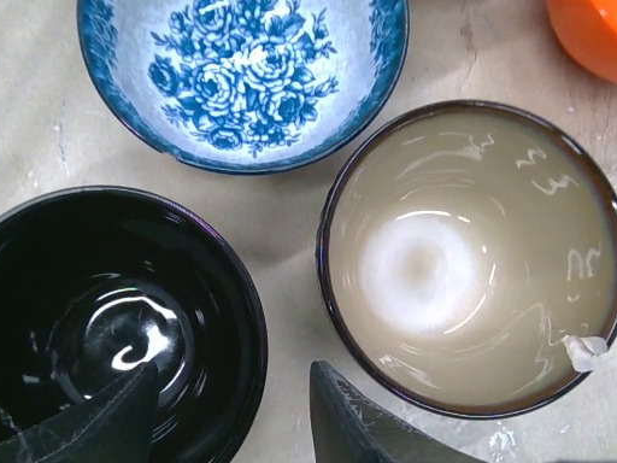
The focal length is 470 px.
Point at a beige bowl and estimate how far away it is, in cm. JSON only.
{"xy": [474, 244], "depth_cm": 21.6}
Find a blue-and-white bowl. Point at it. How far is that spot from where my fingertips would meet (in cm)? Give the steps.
Where the fingertips would meet: pixel (233, 372), depth ≈ 14.8 cm
Blue-and-white bowl: pixel (248, 87), depth ≈ 21.2 cm
Ahead = object depth - fingertip depth = 21.2 - 14.8 = 6.4 cm
Right of the fingertips ≈ 0.3 cm
Down from the fingertips ≈ -11.8 cm
Straight-line distance = sqrt(ahead^2 + right^2 + down^2) = sqrt(6.4^2 + 0.3^2 + (-11.8)^2) = 13.4 cm
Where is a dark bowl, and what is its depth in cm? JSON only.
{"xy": [93, 282], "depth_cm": 19.4}
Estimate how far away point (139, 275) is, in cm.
19.6
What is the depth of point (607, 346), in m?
0.162
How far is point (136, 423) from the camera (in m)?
0.122
